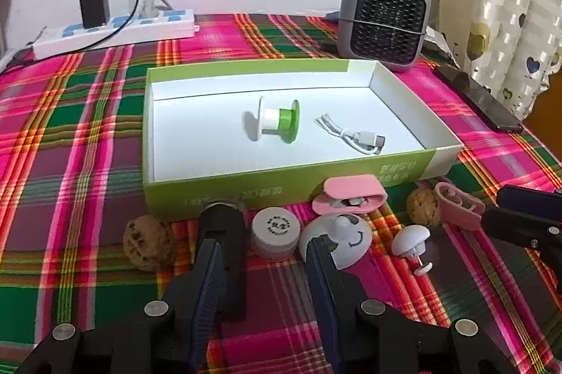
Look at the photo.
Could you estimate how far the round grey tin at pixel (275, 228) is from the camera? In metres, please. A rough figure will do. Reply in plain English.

The round grey tin at pixel (275, 228) is at a depth of 0.17 m.

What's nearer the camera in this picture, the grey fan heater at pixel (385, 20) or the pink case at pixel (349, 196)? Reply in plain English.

Between the grey fan heater at pixel (385, 20) and the pink case at pixel (349, 196), the one that comes first in depth is the pink case.

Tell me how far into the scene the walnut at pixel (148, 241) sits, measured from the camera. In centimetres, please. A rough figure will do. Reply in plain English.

Relative to the camera, the walnut at pixel (148, 241) sits at a depth of 15 cm.

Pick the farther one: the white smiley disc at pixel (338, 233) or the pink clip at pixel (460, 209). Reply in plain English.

As for the white smiley disc at pixel (338, 233) and the pink clip at pixel (460, 209), the farther away is the pink clip.

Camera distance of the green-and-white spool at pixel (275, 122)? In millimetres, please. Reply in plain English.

The green-and-white spool at pixel (275, 122) sits 241 mm from the camera.

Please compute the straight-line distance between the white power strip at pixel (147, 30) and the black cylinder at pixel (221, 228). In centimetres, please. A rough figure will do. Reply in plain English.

From the white power strip at pixel (147, 30) to the black cylinder at pixel (221, 228) it is 36 cm.

